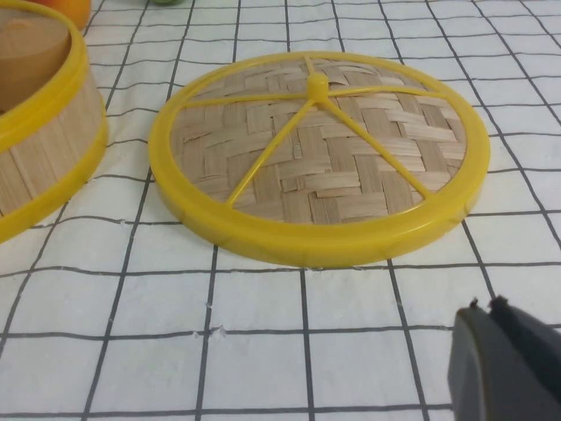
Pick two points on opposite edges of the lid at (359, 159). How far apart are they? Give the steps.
Physical span: about 20.9 cm
Endpoints: (149, 159), (489, 159)
Span in pixels = 489 - 149 = 340 px
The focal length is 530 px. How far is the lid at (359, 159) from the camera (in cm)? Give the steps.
Depth = focal length * physical span / span in pixels = 530 * 20.9 / 340 = 32.6 cm
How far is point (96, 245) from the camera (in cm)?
30.3
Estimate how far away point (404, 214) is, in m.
0.285
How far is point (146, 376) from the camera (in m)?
0.242
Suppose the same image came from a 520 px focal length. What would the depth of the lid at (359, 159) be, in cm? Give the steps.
Depth = focal length * physical span / span in pixels = 520 * 20.9 / 340 = 32.0 cm
